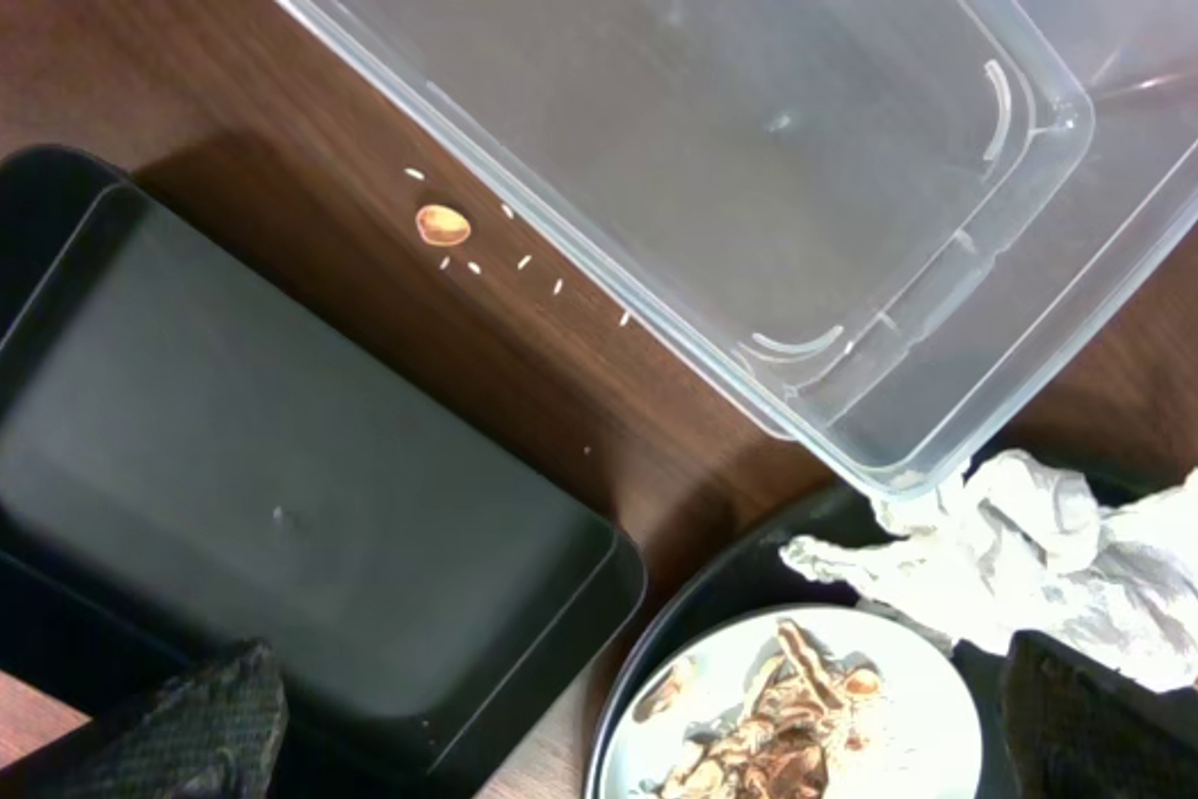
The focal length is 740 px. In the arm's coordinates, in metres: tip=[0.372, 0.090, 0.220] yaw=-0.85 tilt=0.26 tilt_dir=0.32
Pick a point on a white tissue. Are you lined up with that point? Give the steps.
White tissue: at (1014, 560)
Where the gripper would land: (590, 377)
Gap right in the picture ≈ 0.180 m
Gap up in the picture ≈ -0.073 m
Picture right, in the arm's axes = (cos(yaw), sin(yaw)) = (cos(-0.85), sin(-0.85)) = (0.660, -0.751)
Picture up, in the arm's axes = (-sin(yaw), cos(yaw)) = (0.751, 0.660)
Move = gap right × picture right + gap up × picture up = 0.180 × (0.660, -0.751) + (-0.073) × (0.751, 0.660) = (0.064, -0.183) m
Goal = tip + move = (0.372, 0.090) + (0.064, -0.183) = (0.436, -0.093) m
Length of the move = √(0.064² + (-0.183)²) = 0.194 m
Lined up (within 0.02 m)? 0.194 ≥ 0.02, so no
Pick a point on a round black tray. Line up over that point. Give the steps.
Round black tray: at (745, 583)
Where the gripper would land: (590, 377)
Gap right in the picture ≈ 0.071 m
Gap up in the picture ≈ -0.095 m
Picture right, in the arm's axes = (cos(yaw), sin(yaw)) = (cos(-0.85), sin(-0.85)) = (0.660, -0.751)
Picture up, in the arm's axes = (-sin(yaw), cos(yaw)) = (0.751, 0.660)
Move = gap right × picture right + gap up × picture up = 0.071 × (0.660, -0.751) + (-0.095) × (0.751, 0.660) = (-0.024, -0.116) m
Goal = tip + move = (0.372, 0.090) + (-0.024, -0.116) = (0.348, -0.026) m
Length of the move = √((-0.024)² + (-0.116)²) = 0.118 m
Already lined up (within 0.02 m)? 0.118 ≥ 0.02, so no
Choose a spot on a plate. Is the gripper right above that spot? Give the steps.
Plate: at (932, 775)
Where the gripper would land: (590, 377)
Gap right in the picture ≈ 0.173 m
Gap up in the picture ≈ -0.205 m
Picture right, in the arm's axes = (cos(yaw), sin(yaw)) = (cos(-0.85), sin(-0.85)) = (0.660, -0.751)
Picture up, in the arm's axes = (-sin(yaw), cos(yaw)) = (0.751, 0.660)
Move = gap right × picture right + gap up × picture up = 0.173 × (0.660, -0.751) + (-0.205) × (0.751, 0.660) = (-0.040, -0.265) m
Goal = tip + move = (0.372, 0.090) + (-0.040, -0.265) = (0.332, -0.175) m
Length of the move = √((-0.040)² + (-0.265)²) = 0.268 m
Lined up (within 0.02 m)? 0.268 ≥ 0.02, so no
